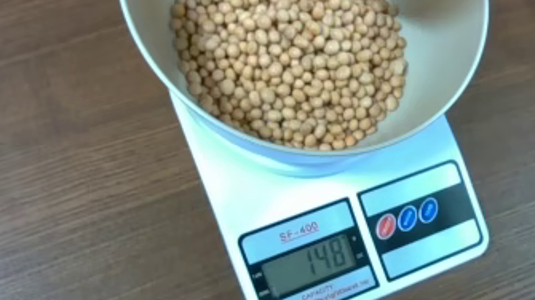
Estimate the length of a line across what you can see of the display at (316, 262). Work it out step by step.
Physical span: about 5.1 cm
Edges: (267, 282), (350, 249)
Span in the image = sqrt((350 - 267)^2 + (282 - 249)^2) = 89 px
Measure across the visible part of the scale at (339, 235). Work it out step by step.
Physical span: about 15.1 cm
Edges: (218, 221), (453, 135)
Span in the image = sqrt((453 - 218)^2 + (221 - 135)^2) = 250 px
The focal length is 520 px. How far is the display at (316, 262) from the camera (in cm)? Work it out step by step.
Distance from the camera = focal length * physical span / span in the image = 520 * 5.1 / 89 = 29.8 cm
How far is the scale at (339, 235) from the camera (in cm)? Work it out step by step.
Distance from the camera = focal length * physical span / span in the image = 520 * 15.1 / 250 = 31.4 cm
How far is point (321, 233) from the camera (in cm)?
29.7
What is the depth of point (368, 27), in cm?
28.5
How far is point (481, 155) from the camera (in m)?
0.35
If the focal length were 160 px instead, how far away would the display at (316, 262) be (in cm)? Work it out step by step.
Distance from the camera = focal length * physical span / span in the image = 160 * 5.1 / 89 = 9.2 cm
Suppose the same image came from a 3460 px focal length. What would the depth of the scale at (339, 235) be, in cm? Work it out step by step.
Distance from the camera = focal length * physical span / span in the image = 3460 * 15.1 / 250 = 209.0 cm
